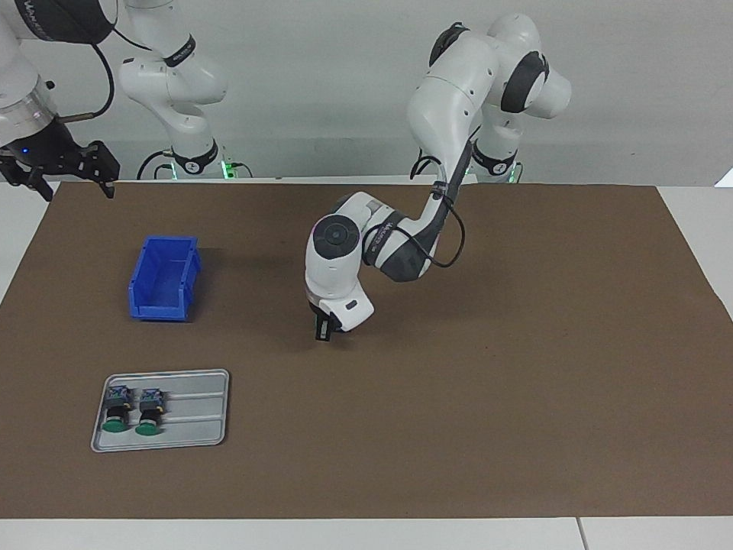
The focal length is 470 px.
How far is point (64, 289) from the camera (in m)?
1.032
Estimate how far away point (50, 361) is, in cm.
93.4
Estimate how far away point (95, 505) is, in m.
0.787
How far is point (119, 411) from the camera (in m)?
0.858
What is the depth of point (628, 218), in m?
1.194
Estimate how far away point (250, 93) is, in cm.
171.4
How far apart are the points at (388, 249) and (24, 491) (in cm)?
73.6
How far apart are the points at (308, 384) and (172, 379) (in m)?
0.265
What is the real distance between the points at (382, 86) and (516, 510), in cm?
142.2
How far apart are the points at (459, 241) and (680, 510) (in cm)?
66.0
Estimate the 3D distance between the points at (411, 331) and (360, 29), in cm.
108.4
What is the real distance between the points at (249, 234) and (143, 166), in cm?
56.2
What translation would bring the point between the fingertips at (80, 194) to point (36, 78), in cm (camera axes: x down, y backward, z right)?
-10.2, 18.6, 5.3
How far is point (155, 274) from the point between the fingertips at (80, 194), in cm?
34.5
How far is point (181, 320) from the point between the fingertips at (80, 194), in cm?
34.8
